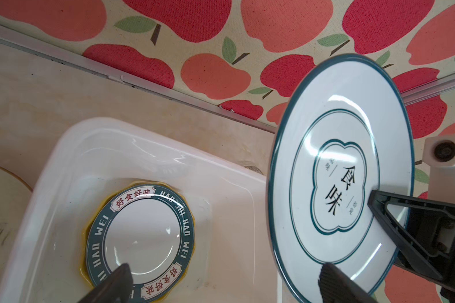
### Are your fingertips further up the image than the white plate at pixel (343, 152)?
No.

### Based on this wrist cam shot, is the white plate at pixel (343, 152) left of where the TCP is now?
No.

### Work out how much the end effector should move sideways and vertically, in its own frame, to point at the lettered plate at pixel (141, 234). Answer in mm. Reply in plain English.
To line the gripper up with the lettered plate at pixel (141, 234) in its own frame, it should move 146 millimetres to the left and 164 millimetres down.

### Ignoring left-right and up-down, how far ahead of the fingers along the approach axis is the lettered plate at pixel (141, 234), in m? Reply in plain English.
The along-axis distance from the fingertips to the lettered plate at pixel (141, 234) works out to 0.180 metres.

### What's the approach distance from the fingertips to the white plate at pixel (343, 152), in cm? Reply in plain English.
Looking down the gripper's axis, the fingertips are behind the white plate at pixel (343, 152) by 8.7 centimetres.

